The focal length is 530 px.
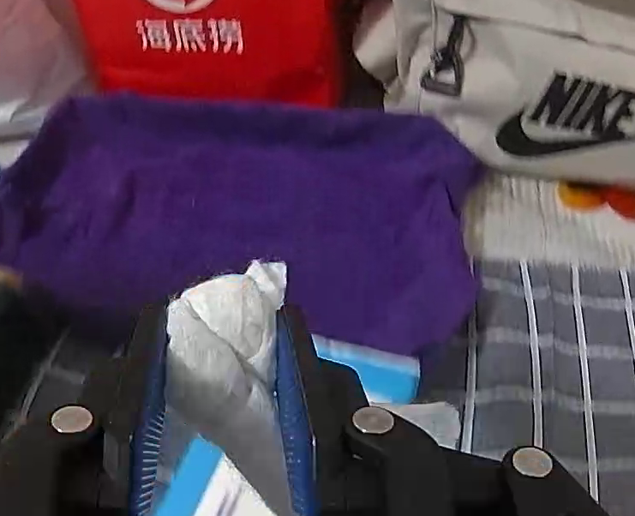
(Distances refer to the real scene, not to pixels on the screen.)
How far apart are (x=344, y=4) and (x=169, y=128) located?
0.18m

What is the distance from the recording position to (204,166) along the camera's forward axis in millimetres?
414

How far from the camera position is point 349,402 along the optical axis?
0.09 metres

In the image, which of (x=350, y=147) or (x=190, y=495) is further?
(x=350, y=147)

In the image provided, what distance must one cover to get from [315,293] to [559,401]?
6.57 inches

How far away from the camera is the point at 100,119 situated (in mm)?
427

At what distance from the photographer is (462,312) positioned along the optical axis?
0.29 metres

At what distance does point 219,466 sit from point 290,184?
239 millimetres

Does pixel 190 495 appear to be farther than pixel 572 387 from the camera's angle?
No

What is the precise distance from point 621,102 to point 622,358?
0.18 meters

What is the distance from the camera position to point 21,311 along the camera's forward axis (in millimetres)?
277

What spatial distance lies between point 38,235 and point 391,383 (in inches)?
11.08

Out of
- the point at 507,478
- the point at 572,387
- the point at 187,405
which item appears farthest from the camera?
the point at 572,387

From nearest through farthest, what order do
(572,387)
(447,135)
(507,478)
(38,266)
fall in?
(507,478), (572,387), (38,266), (447,135)

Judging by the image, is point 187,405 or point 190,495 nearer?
point 187,405

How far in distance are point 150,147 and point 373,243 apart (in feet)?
0.69

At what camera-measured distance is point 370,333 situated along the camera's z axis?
0.31m

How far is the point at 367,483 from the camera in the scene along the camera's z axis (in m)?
0.07

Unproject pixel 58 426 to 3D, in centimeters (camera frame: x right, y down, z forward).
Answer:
(-3.7, 2.7, 7.0)

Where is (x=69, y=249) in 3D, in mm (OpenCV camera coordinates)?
(-178, -3, 353)

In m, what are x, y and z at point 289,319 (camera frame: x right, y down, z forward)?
(-0.006, 0.013, 0.114)

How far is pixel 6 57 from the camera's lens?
38.4 centimetres

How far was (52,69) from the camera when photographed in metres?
0.43
